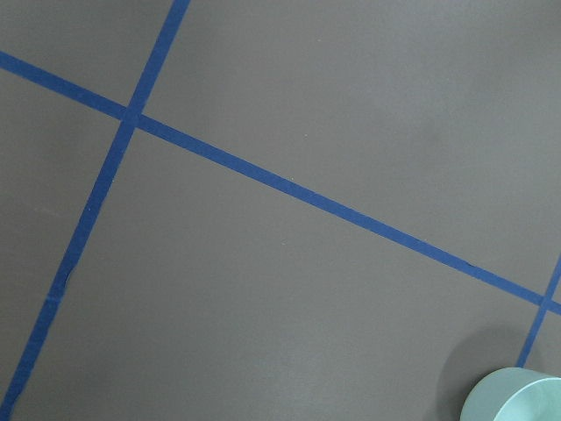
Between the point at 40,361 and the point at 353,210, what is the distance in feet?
0.828

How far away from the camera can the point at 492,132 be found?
1.151ft

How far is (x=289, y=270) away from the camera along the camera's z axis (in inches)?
12.54

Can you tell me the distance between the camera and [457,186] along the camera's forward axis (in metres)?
0.347

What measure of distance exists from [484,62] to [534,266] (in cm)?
18.9

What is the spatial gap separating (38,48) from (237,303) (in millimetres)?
221

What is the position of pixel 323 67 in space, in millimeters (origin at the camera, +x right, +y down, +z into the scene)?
(33, -110, 310)

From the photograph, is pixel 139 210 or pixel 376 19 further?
pixel 376 19

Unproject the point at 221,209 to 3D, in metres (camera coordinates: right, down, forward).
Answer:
(-0.044, -0.002, 0.301)

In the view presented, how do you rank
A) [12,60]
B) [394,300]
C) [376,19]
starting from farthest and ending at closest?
[394,300] > [376,19] > [12,60]

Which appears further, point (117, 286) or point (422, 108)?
point (422, 108)

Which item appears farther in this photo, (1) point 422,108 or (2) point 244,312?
(1) point 422,108

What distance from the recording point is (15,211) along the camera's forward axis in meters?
0.269

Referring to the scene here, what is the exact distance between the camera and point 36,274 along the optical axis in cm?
27.5

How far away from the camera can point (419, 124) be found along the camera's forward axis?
1.095 ft

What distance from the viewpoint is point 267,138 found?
30.5 cm

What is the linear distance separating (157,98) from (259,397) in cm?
23.9

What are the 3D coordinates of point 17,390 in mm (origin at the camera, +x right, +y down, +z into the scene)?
(-181, 123, 279)

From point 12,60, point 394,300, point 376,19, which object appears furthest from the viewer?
point 394,300

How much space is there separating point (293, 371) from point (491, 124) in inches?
10.52

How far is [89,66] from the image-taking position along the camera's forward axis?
272mm

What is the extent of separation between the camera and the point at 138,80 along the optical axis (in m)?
0.280

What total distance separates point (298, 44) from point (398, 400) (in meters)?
0.306
